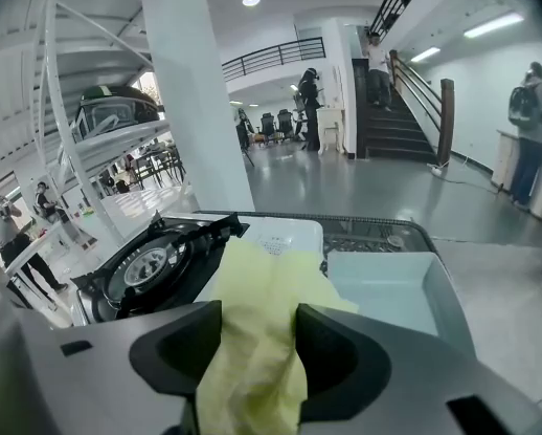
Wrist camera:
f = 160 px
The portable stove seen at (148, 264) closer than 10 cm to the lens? no
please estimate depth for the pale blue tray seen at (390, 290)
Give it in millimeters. Roughly 170 mm.
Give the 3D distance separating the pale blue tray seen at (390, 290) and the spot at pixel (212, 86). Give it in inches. Around 36.9 in.
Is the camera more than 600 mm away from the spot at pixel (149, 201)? yes
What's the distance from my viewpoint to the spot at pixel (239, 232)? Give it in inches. Roughly 7.8 in from the viewpoint.
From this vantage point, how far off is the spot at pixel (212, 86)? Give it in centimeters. Around 60.3 cm.
